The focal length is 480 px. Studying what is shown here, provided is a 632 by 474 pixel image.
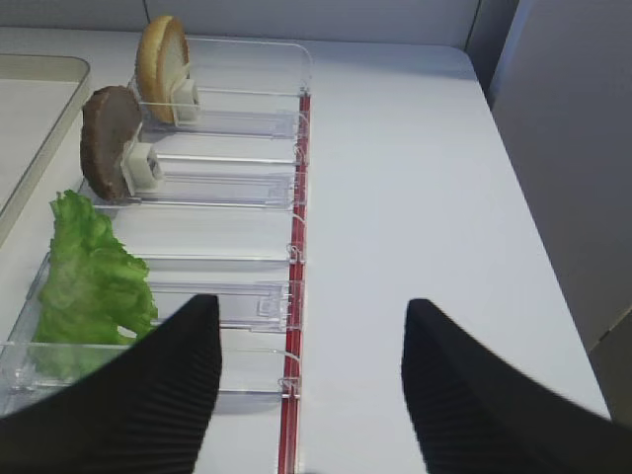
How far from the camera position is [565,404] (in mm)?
73

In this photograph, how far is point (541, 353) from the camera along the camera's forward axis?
0.34 m

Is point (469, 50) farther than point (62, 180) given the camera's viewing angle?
Yes

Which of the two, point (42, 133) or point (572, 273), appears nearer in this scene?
point (42, 133)

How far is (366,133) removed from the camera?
49.4 centimetres

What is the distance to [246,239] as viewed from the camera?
1.288ft

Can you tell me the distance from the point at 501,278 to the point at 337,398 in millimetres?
163

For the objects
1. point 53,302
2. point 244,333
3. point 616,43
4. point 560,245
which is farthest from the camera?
point 560,245

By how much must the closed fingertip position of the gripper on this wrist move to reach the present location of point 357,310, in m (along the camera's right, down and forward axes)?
(0.029, 0.040, 0.231)

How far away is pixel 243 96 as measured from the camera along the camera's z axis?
1.730 ft

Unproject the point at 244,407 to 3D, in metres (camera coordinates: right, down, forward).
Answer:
(-0.047, 0.116, 0.303)

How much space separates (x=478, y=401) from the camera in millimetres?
74

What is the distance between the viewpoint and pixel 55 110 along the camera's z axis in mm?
494

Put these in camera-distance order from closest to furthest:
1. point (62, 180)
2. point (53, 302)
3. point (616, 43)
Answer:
point (53, 302), point (62, 180), point (616, 43)

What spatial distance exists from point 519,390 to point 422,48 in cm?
60.0

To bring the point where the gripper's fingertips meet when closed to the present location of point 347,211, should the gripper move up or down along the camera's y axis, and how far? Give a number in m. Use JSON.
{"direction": "up", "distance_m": 0.034}

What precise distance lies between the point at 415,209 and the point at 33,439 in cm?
38.7

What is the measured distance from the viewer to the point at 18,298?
1.138 feet

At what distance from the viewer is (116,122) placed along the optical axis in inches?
14.46

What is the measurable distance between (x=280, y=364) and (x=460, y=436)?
0.829ft

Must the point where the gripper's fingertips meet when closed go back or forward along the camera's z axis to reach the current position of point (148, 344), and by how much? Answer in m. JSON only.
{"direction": "back", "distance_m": 0.032}

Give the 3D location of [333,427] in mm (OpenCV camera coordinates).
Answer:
(9, 126, 297)

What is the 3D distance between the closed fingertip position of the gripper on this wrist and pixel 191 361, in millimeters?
37

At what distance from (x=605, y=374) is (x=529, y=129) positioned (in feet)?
2.30

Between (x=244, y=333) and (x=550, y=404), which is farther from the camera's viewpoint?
(x=244, y=333)

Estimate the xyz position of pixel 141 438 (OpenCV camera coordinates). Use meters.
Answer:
(-0.025, 0.031, 0.070)

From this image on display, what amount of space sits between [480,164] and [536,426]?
17.02 inches
